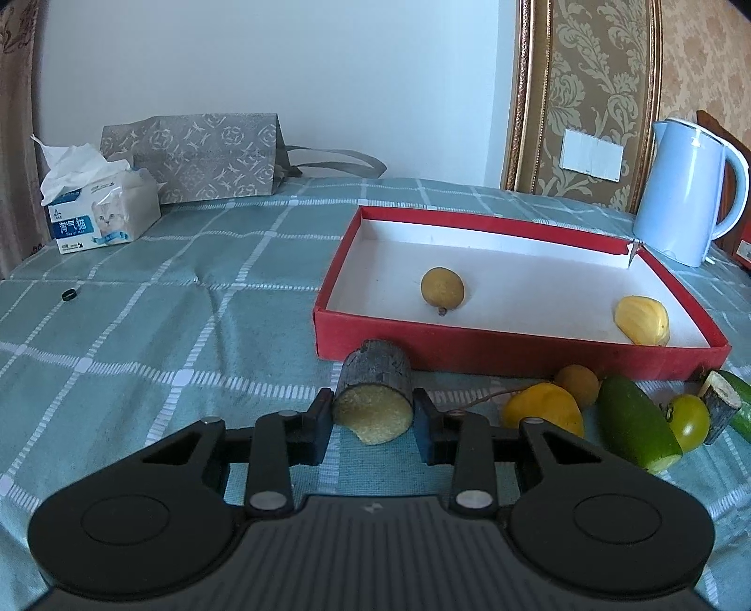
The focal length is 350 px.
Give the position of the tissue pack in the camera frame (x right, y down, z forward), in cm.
(-30.2, -11.7, 31.0)

